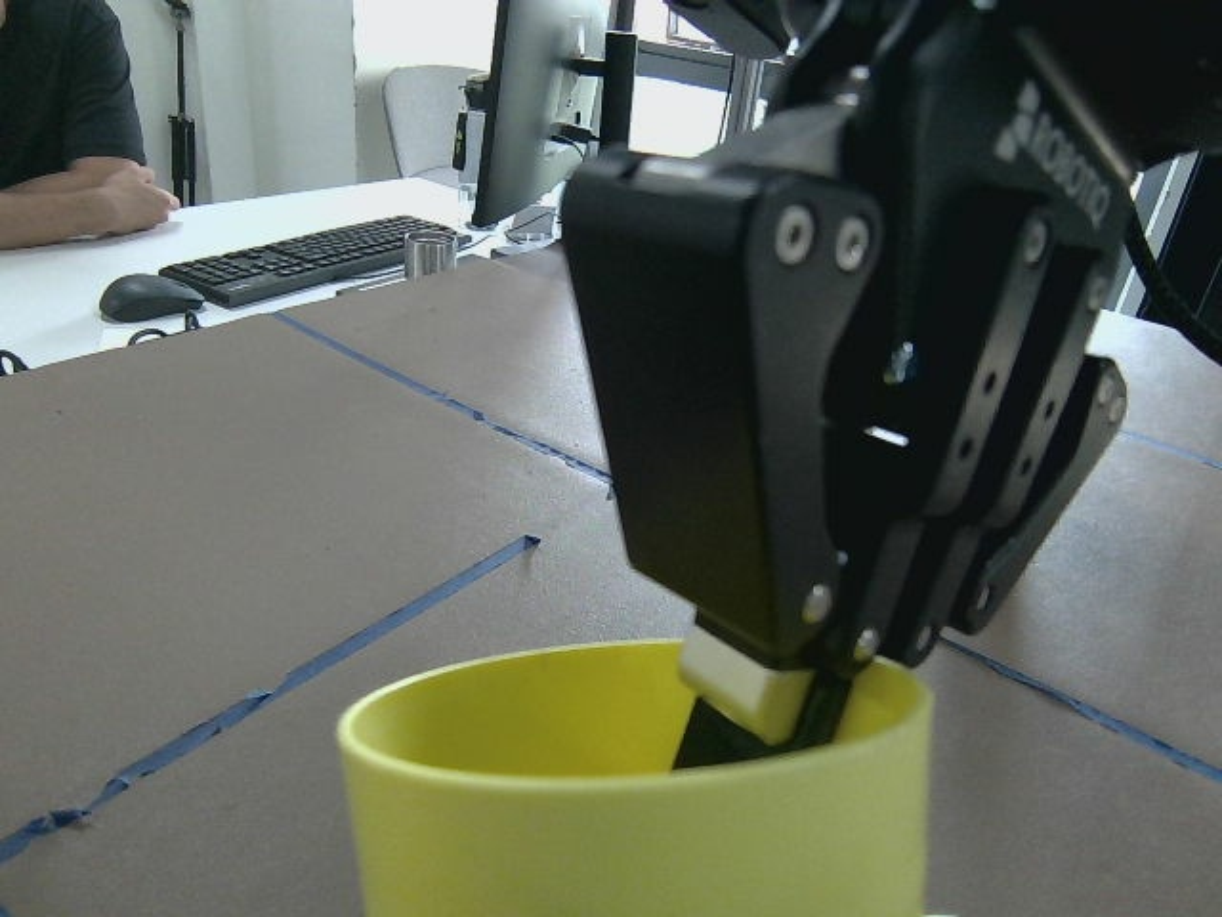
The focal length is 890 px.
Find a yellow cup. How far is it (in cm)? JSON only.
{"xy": [516, 788], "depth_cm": 10.1}
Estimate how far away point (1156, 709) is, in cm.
45.3
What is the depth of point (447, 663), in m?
0.43
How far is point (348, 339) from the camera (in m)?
0.77
